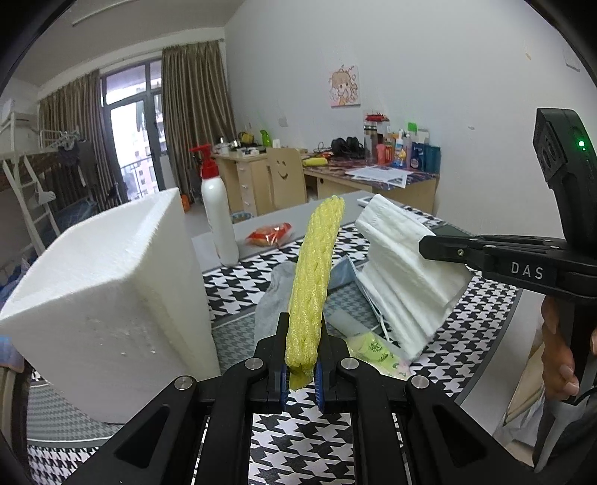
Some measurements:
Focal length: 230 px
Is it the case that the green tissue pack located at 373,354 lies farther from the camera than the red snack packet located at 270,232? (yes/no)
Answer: no
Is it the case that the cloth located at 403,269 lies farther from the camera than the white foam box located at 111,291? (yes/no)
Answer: yes
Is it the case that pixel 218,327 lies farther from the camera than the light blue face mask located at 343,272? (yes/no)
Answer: no
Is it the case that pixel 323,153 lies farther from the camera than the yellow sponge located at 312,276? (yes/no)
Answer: yes
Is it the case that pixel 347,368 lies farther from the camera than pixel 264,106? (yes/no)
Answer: no
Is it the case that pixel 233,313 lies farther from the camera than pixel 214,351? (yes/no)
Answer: yes
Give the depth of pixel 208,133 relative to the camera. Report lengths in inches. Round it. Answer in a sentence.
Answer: The image puts pixel 208,133 at a depth of 123 inches.
